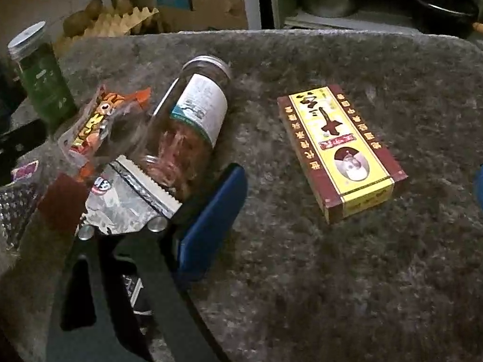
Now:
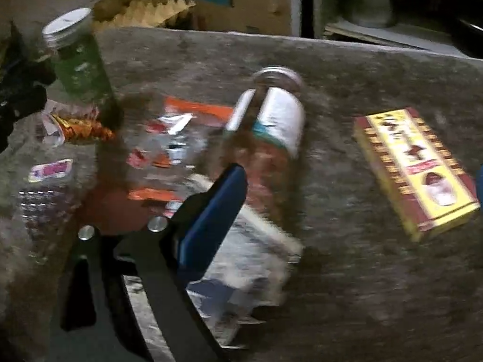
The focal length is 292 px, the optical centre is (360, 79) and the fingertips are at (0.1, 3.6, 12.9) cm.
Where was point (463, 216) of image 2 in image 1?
[378, 191]
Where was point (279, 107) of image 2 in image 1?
[197, 91]
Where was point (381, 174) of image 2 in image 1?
[297, 151]
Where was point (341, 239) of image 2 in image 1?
[254, 216]
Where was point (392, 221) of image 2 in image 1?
[306, 199]
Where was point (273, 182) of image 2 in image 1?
[184, 160]
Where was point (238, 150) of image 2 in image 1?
[163, 134]
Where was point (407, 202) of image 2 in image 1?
[317, 177]
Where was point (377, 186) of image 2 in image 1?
[294, 164]
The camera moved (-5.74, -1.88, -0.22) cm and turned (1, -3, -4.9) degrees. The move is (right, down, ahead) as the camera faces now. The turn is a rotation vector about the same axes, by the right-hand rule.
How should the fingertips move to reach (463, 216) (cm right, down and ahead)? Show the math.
In image 1: (378, 191)
Lens distortion: too large to triangulate
Depth ≈ 17.9 cm
Right of the camera ≈ 7.3 cm
Down from the camera ≈ 9.6 cm
Offset = (right, down, depth) - fingertips = (7.3, 9.6, 17.9) - (0.1, 3.6, 12.9) = (7.2, 6.0, 5.0) cm
Between the fingers? no
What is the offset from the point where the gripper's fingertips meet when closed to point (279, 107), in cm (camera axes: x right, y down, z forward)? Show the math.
In image 1: (197, 91)
Lens distortion: too large to triangulate
Depth ≈ 21.5 cm
Right of the camera ≈ -6.2 cm
Down from the camera ≈ 2.1 cm
Offset = (right, down, depth) - fingertips = (-6.2, 2.1, 21.5) - (0.1, 3.6, 12.9) = (-6.3, -1.5, 8.6) cm
Between the fingers? no
